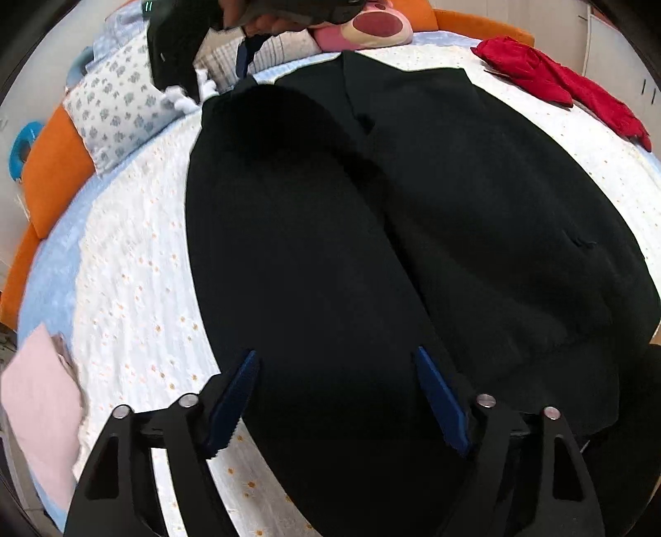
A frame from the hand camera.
Tell me how far into the scene the spot at (x=142, y=188) sits, measured from the camera. Tell me briefly.
=> The depth is 35.0 centimeters.
What distance is the spot at (x=321, y=460) from the camera at? Tell me briefly.
=> Estimated at 10.8 centimeters.
Any idea how far the spot at (x=414, y=213) is from the spot at (x=321, y=460)? Tell me briefly.
=> About 17.2 centimeters apart.
How far is the spot at (x=378, y=407) from me, looking through this camera? Tell me briefly.
=> Close to 11.4 centimeters.
Is the spot at (x=513, y=255) further away from the camera than the spot at (x=438, y=151)? Return a boolean.
=> false
How far is the spot at (x=363, y=307) from where the picture was taken? Tell me briefly.
=> I'd estimate 13.5 centimeters.
Camera-to-spot at (x=414, y=213) range? Tell me briefly.
=> Estimated at 17.5 centimeters.
